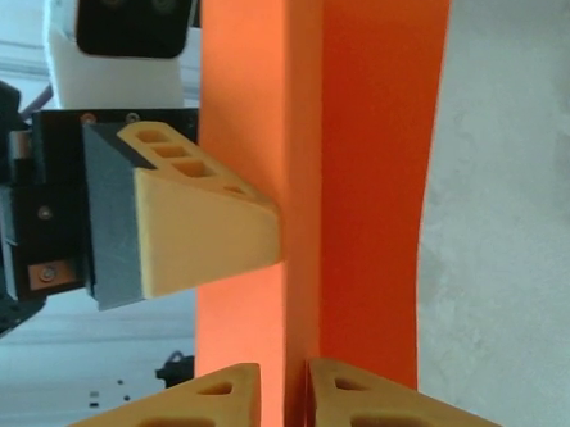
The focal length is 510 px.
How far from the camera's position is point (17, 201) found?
159 mm

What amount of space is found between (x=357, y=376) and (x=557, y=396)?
0.724ft

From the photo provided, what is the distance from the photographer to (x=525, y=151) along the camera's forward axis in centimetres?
27.6

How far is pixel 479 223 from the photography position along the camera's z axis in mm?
309

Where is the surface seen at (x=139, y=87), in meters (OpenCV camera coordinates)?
(-0.052, -0.045, 0.180)

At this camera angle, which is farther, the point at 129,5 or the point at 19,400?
the point at 19,400

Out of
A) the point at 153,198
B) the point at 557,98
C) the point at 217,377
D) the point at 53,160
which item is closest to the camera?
the point at 217,377

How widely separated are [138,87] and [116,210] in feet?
0.205

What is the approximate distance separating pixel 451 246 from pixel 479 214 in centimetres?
3.3

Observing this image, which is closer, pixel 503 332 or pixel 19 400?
pixel 503 332

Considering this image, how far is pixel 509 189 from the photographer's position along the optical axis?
286 millimetres

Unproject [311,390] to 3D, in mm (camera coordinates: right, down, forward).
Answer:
(4, 30, 86)

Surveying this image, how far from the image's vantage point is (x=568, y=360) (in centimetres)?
24.9

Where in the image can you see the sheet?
(369,89)

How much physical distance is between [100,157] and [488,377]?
258 millimetres

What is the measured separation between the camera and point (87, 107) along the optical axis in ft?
0.566

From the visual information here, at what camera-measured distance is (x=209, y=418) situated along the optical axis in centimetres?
7.1

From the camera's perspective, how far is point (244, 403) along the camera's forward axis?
7.4 cm
